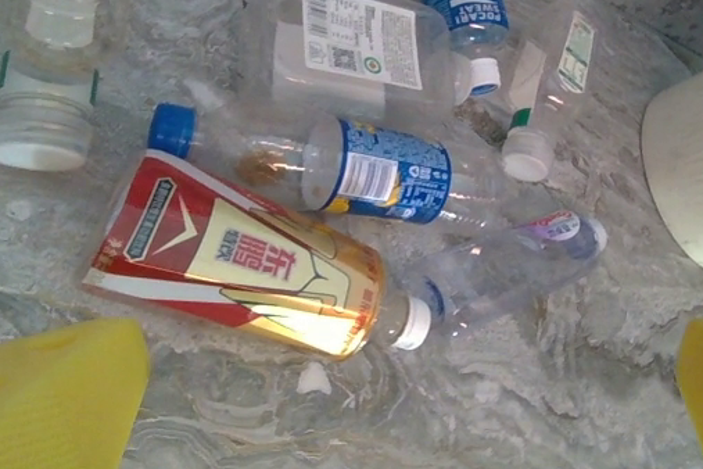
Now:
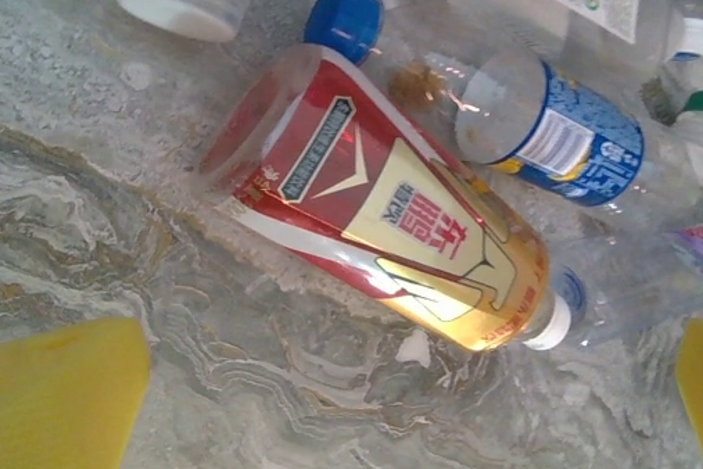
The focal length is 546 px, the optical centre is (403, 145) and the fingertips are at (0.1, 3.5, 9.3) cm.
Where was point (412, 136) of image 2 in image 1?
[231, 195]
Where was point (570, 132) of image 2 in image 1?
[375, 165]
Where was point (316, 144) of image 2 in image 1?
[149, 215]
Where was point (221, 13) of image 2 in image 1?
[69, 145]
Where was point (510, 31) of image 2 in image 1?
[316, 105]
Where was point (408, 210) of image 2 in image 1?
[238, 248]
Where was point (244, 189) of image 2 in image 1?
[98, 259]
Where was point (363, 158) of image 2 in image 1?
[190, 218]
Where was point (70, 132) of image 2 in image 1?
out of view
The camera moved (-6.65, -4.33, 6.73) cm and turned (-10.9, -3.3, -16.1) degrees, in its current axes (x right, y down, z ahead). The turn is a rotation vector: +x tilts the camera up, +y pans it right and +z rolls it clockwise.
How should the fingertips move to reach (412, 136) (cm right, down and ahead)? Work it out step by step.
Same point in image 1: (231, 195)
Lens distortion: small
Without the rotation = (231, 195) rotated by (10.9, 3.3, 16.1) degrees = (271, 47)
Disparity in x = 271 - 412 = -141 px
Pixels from centre = 271 - 403 = -132 px
Depth = (focal length × move right - pixels from centre × move ahead) / disparity = (546 × (-6.65) - (-132) × 6.73) / (-141) = (-3630.9 - (-888.36)) / (-141) = -2742.54 / (-141) = 19.5 cm
Right of the camera = (x - centre x) × depth / focal length = (412 - 403) × 19.5 / 546 = 0.3 cm
Down from the camera = (y - centre y) × depth / focal length = (136 - 145) × 19.5 / 546 = -0.3 cm
Offset = (right, down, depth) - fingertips = (0.3, -0.3, 19.5) - (0.1, 3.5, 9.3) = (0.2, -3.8, 10.2) cm
If I closed now, would that point be between the fingertips? no
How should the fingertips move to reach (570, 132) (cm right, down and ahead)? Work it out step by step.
Same point in image 1: (375, 165)
Lens distortion: small
Without the rotation = (375, 165) rotated by (10.9, 3.3, 16.1) degrees = (416, 58)
Disparity in x = 416 - 570 = -154 px
Pixels from centre = 416 - 403 = 13 px
Depth = (focal length × move right - pixels from centre × move ahead) / disparity = (546 × (-6.65) - 13 × 6.73) / (-154) = (-3630.9 - 87.49) / (-154) = -3718.39 / (-154) = 24.1 cm
Right of the camera = (x - centre x) × depth / focal length = (570 - 403) × 24.1 / 546 = 7.4 cm
Down from the camera = (y - centre y) × depth / focal length = (132 - 145) × 24.1 / 546 = -0.6 cm
Offset = (right, down, depth) - fingertips = (7.4, -0.6, 24.1) - (0.1, 3.5, 9.3) = (7.3, -4.1, 14.8) cm
If I closed now, would that point be between the fingertips? no
